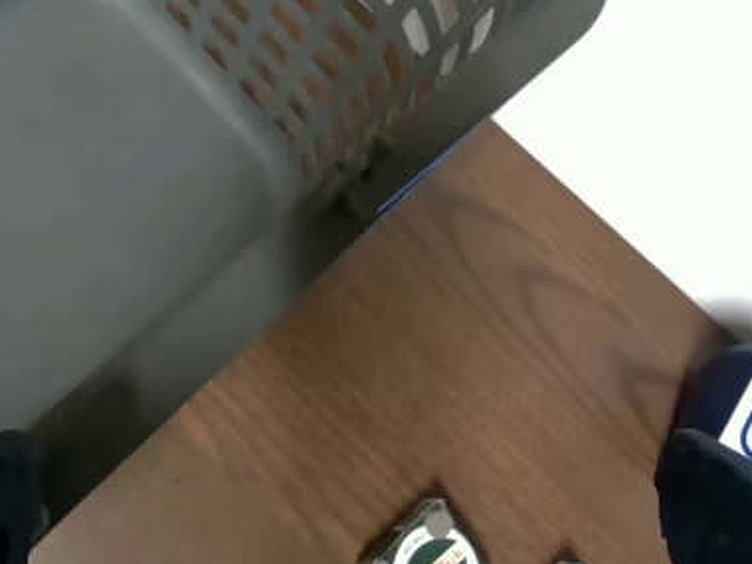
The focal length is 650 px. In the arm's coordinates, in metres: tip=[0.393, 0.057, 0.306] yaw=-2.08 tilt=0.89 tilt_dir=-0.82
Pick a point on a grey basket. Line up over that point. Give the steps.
Grey basket: pixel (151, 64)
Where the gripper would land: (145, 489)
Gap right in the picture ~ -0.031 m
Gap up in the picture ~ 0.255 m
Picture right, in the arm's axes = (cos(yaw), sin(yaw)) = (cos(-2.08), sin(-2.08)) = (-0.487, -0.873)
Picture up, in the arm's axes = (-sin(yaw), cos(yaw)) = (0.873, -0.487)
Move = gap right * picture right + gap up * picture up = -0.031 * (-0.487, -0.873) + 0.255 * (0.873, -0.487) = (0.238, -0.097) m
Goal = tip + move = (0.393, 0.057) + (0.238, -0.097) = (0.631, -0.040) m
Length of the move = sqrt(0.238**2 + (-0.097)**2) = 0.257 m
Already lined up (within 0.02 m)? 0.257 >= 0.02, so no
